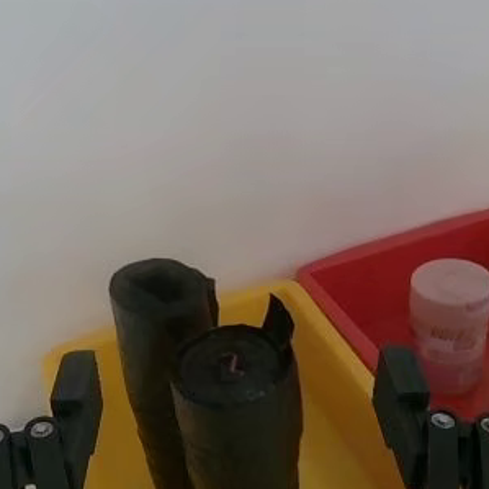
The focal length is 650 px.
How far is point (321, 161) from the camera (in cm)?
44.5
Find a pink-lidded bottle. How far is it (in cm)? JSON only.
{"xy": [452, 288], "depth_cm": 39.0}
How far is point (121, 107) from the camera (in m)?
0.382
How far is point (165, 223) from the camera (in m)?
0.428
